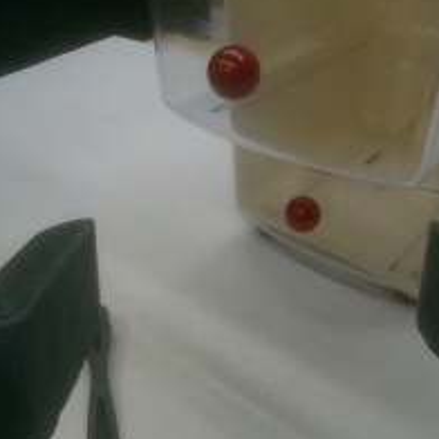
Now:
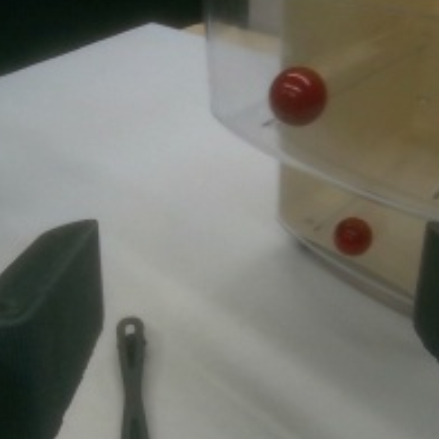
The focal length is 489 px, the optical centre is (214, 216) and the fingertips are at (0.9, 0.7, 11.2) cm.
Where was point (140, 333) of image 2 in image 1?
[106, 320]
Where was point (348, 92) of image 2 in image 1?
[293, 84]
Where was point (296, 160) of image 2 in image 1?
[246, 139]
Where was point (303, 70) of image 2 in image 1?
[238, 48]
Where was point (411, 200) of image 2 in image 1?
[347, 167]
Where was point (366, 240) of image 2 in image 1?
[314, 217]
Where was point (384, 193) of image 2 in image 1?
[324, 163]
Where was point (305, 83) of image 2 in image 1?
[239, 60]
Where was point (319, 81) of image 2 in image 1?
[251, 57]
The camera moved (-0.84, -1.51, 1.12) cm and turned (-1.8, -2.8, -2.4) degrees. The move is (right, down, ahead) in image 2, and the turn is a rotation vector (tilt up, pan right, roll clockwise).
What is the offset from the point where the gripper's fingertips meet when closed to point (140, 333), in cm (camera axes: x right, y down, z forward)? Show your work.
Match in image 1: (106, 320)
Lens distortion: small
With the camera's turn undone = (106, 320) rotated by (1.8, 2.8, 2.4) degrees = (128, 299)
Parallax in y = 299 − 333 = -34 px
Pixels from centre = 299 − 216 = 83 px
Depth = (focal length × move down − pixels from centre × move ahead) / parallax = (489 × (-1.51) − 83 × 1.12) / (-34) = (-738.39 − 92.96) / (-34) = -831.35 / (-34) = 24.5 cm
Right of the camera = (x − centre x) × depth / focal length = (140 − 214) × 24.5 / 489 = -3.7 cm
Down from the camera = (y − centre y) × depth / focal length = (333 − 216) × 24.5 / 489 = 5.9 cm
From the fingertips = (right, down, depth) − fingertips = (-3.7, 5.9, 24.5) − (0.9, 0.7, 11.2) = (-4.6, 5.2, 13.3) cm
Would the fingertips close on that exact spot? no
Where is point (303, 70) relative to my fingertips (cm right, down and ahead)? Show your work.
Match in image 1: (238, 48)
Lens distortion: small
With the camera's turn undone = (238, 48) rotated by (1.8, 2.8, 2.4) degrees = (270, 32)
Parallax in y = 32 − 70 = -38 px
Pixels from centre = 32 − 216 = -184 px
Depth = (focal length × move down − pixels from centre × move ahead) / parallax = (489 × (-1.51) − (-184) × 1.12) / (-38) = (-738.39 − (-206.08)) / (-38) = -532.31 / (-38) = 14.0 cm
Right of the camera = (x − centre x) × depth / focal length = (303 − 214) × 14.0 / 489 = 2.5 cm
Down from the camera = (y − centre y) × depth / focal length = (70 − 216) × 14.0 / 489 = -4.2 cm
From the fingertips = (right, down, depth) − fingertips = (2.5, -4.2, 14.0) − (0.9, 0.7, 11.2) = (1.6, -4.9, 2.8) cm
Would the fingertips close on that exact spot? no
